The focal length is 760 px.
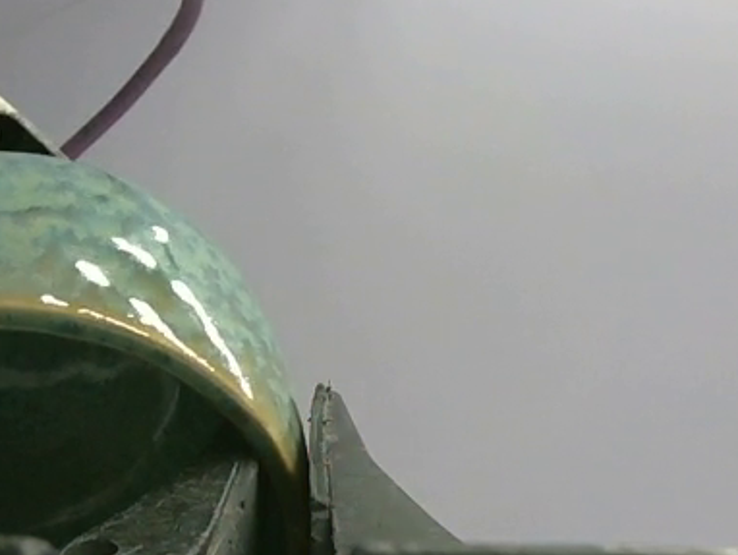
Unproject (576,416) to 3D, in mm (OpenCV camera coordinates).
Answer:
(165, 112, 614)

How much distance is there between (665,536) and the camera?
1.826ft

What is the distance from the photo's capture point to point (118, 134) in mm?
809

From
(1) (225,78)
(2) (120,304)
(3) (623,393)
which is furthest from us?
(1) (225,78)

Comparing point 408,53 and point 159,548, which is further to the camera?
point 408,53

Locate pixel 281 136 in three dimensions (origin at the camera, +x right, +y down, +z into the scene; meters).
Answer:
(-0.089, -0.142, 0.770)

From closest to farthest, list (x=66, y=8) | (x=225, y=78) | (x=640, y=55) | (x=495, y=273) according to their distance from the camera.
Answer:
(x=495, y=273) → (x=640, y=55) → (x=225, y=78) → (x=66, y=8)

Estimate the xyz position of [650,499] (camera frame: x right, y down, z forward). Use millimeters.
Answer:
(210, 167, 575)

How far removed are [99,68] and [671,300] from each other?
25.33 inches

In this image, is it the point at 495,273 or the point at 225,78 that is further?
the point at 225,78

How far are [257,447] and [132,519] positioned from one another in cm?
2.8

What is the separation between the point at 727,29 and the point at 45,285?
2.473 feet

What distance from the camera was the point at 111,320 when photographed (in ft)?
0.326

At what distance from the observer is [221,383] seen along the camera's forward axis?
0.107 meters

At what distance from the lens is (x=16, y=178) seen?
0.372 feet

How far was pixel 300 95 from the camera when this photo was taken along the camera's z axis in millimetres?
785

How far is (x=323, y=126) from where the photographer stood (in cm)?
76.4

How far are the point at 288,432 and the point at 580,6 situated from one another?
0.736 meters

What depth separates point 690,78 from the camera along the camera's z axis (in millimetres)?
707

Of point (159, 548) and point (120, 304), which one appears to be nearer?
point (159, 548)

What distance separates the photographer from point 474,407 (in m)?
0.632

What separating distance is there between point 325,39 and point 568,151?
0.928 feet

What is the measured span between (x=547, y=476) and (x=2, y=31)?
761mm
